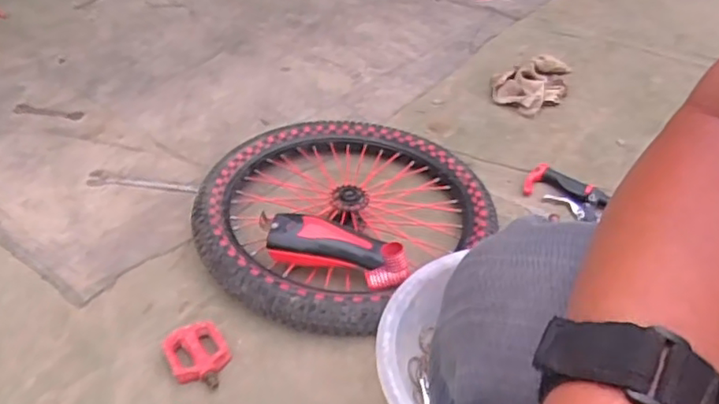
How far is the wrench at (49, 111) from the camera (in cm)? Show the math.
Opposite edges: (14, 107), (83, 116)
Actual size across the view ≈ 15.1 cm
Size in pixels = √((83 - 14)² + (116 - 107)²) = 70 px
Focal length ≈ 620 px
Depth = focal length · actual size / size in pixels = 620 · 15.1 / 70 = 133.7 cm
